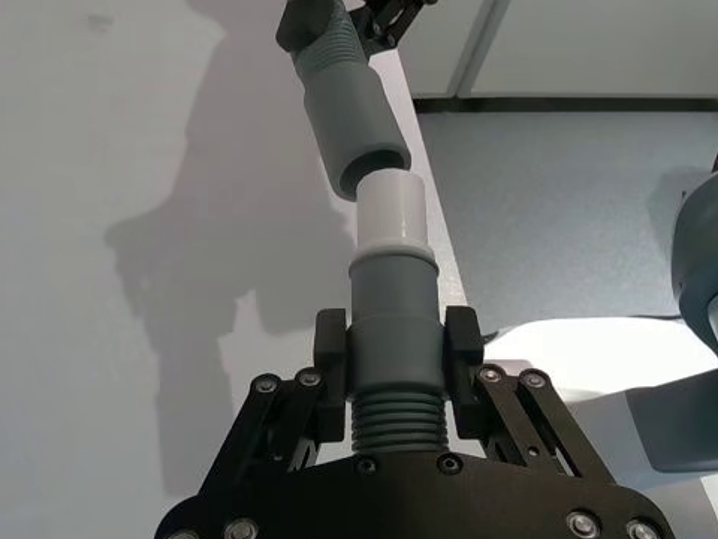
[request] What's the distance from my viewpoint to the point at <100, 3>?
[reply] 40.1 cm
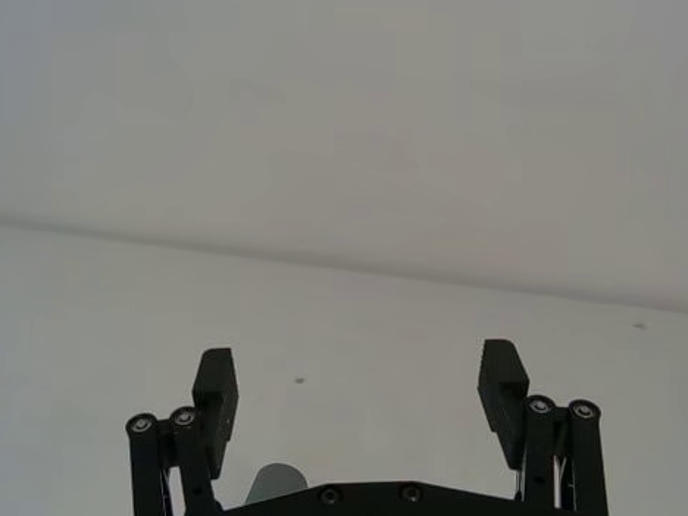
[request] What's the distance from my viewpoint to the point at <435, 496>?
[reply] 11.6 cm
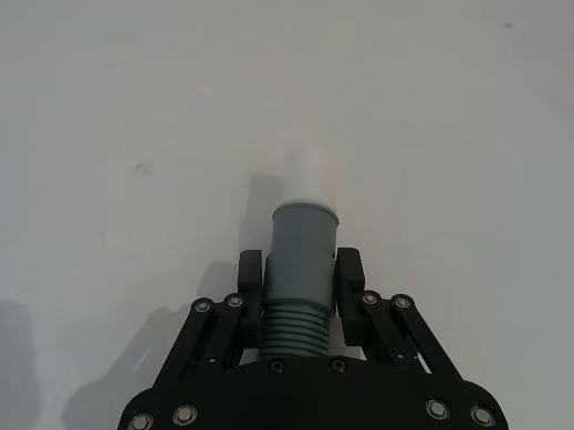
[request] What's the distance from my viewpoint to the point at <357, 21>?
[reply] 25.5 cm
